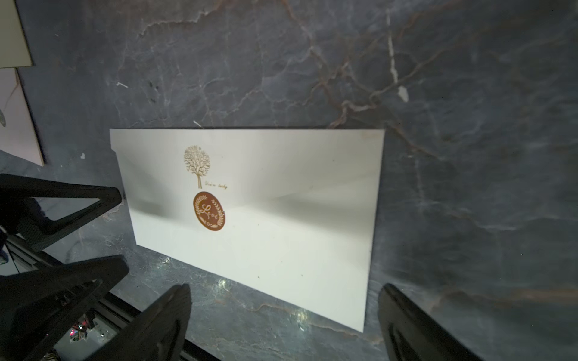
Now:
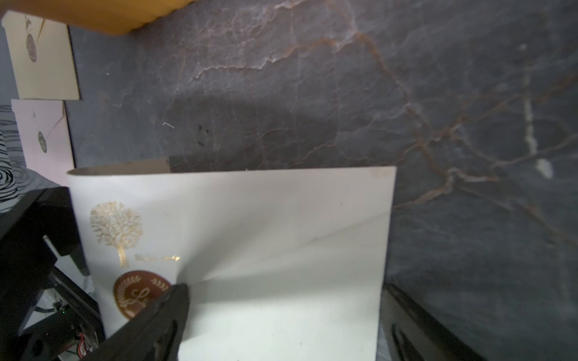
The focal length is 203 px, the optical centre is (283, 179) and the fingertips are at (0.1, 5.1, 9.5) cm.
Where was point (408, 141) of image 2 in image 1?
[314, 81]
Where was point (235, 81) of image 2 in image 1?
[176, 36]
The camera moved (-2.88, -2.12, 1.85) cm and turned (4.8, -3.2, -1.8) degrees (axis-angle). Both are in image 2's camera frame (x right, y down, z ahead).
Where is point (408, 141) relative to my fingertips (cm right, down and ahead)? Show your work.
In image 1: (314, 81)
Lens distortion: small
Without the rotation = (314, 81) rotated by (-4.8, 3.2, 1.8) degrees = (327, 101)
Shift in x = 327 - 408 = -81 px
Pixels from centre = 327 - 283 = 44 px
Depth = (focal length * move right - pixels from centre * move ahead) / shift = (203 * (-2.88) - 44 * 1.85) / (-81) = (-584.64 - 81.4) / (-81) = -666.04 / (-81) = 8.2 cm
Right of the camera = (x - centre x) * depth / focal length = (408 - 283) * 8.2 / 203 = 5.0 cm
Down from the camera = (y - centre y) * depth / focal length = (141 - 179) * 8.2 / 203 = -1.5 cm
From the fingertips = (right, down, depth) - fingertips = (5.0, -1.5, 8.2) - (0.1, 5.1, 9.5) = (4.9, -6.6, -1.3) cm
Would the fingertips close on that exact spot? no
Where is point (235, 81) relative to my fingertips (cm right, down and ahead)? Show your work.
In image 1: (176, 36)
Lens distortion: small
Without the rotation = (176, 36) rotated by (-4.8, 3.2, 1.8) degrees = (199, 60)
Shift in x = 199 - 235 = -36 px
Pixels from centre = 199 - 283 = -84 px
Depth = (focal length * move right - pixels from centre * move ahead) / shift = (203 * (-2.88) - (-84) * 1.85) / (-36) = (-584.64 - (-155.4)) / (-36) = -429.24 / (-36) = 11.9 cm
Right of the camera ~ -2.8 cm
Down from the camera ~ -5.4 cm
From the fingertips = (right, down, depth) - fingertips = (-2.8, -5.4, 11.9) - (0.1, 5.1, 9.5) = (-2.9, -10.5, 2.4) cm
Would the fingertips close on that exact spot? no
